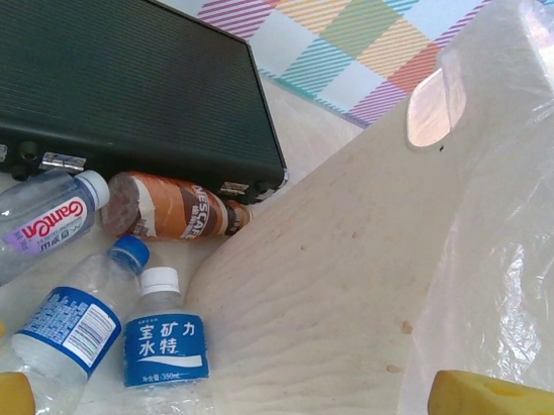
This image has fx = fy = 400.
**Question:** Swinging the camera to the right, is the white cap located at 92,179 lost from view later or earlier than the middle of the current shot?
A. later
B. earlier
**Answer:** B

**Question:** Pushing the white cap located at 92,179 from its left side in the image, would it travel toward the edge or the middle of the photo?
A. the middle
B. the edge
**Answer:** A

